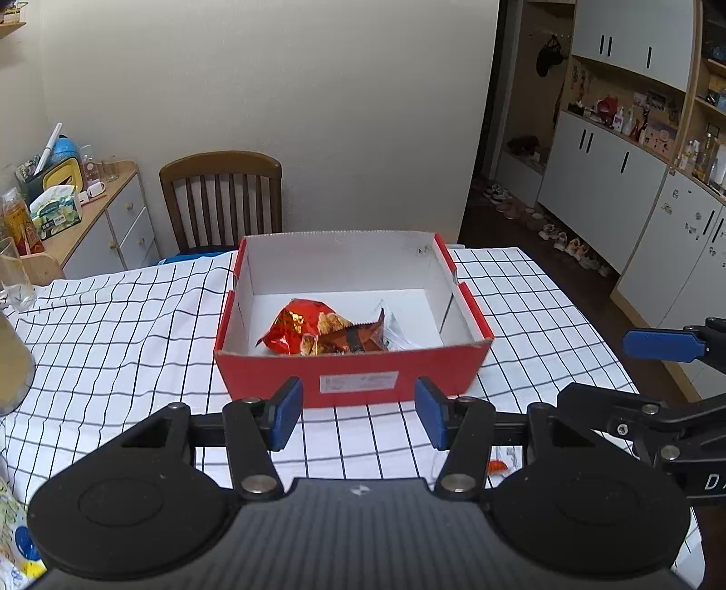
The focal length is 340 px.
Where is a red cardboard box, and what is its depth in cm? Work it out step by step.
Pixel: (354, 377)
Opposite edges: (219, 323), (481, 312)
Apparent size = sqrt((481 - 219)**2 + (323 - 312)**2) = 262 px
True size ~ 28.1 cm
Depth = focal length * true size / apparent size = 340 * 28.1 / 262 = 36.5 cm
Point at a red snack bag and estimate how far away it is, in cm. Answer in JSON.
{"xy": [295, 327], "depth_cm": 40.6}
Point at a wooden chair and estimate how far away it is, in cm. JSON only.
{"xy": [223, 200], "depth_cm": 110.7}
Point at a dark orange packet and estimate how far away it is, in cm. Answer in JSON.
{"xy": [354, 338], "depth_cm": 37.0}
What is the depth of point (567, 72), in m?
1.67
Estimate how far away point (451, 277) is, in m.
0.42
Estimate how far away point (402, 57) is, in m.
0.92
